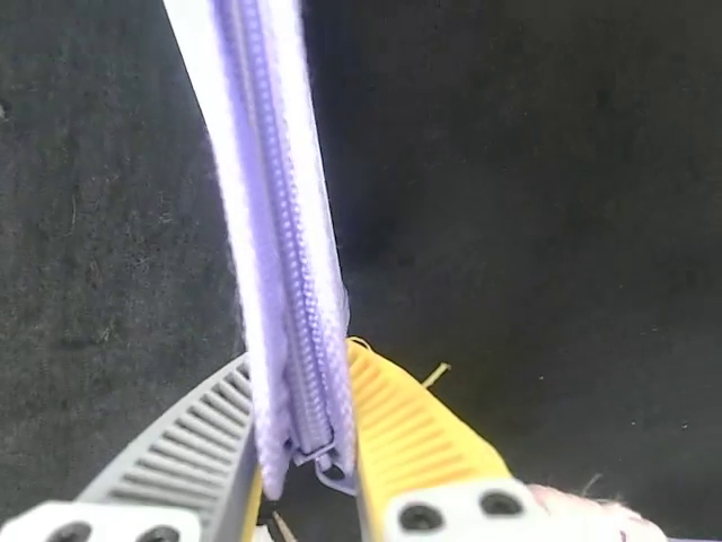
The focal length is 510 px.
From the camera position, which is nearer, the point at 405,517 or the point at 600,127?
the point at 405,517

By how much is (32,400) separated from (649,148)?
1.025 feet

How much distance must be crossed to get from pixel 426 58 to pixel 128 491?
7.61 inches

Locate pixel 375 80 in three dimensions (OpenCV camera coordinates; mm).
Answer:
(11, -77, 216)

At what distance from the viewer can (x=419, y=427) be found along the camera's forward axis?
0.324 ft

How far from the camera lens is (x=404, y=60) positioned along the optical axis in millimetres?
215

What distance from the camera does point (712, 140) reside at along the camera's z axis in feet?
0.760

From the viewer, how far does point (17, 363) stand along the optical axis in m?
0.244

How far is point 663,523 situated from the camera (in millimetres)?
291

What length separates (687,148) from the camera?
232 mm

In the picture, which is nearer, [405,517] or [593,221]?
[405,517]

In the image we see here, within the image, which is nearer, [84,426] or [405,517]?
[405,517]

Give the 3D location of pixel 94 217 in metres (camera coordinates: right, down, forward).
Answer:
(-0.113, -0.021, 0.229)

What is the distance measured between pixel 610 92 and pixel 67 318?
265 millimetres

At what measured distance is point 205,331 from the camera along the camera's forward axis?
0.246 m

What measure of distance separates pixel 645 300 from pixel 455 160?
0.391 ft

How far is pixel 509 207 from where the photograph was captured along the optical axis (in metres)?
0.235
